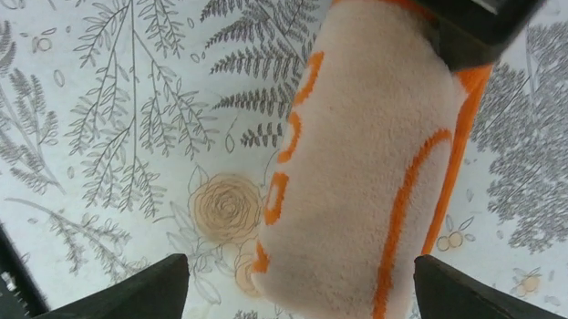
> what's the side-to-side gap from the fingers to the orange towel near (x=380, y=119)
2.9 centimetres to the right
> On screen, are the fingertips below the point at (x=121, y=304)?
no
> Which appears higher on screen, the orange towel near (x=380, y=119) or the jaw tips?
the orange towel near (x=380, y=119)
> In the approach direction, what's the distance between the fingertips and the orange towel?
3.8 centimetres
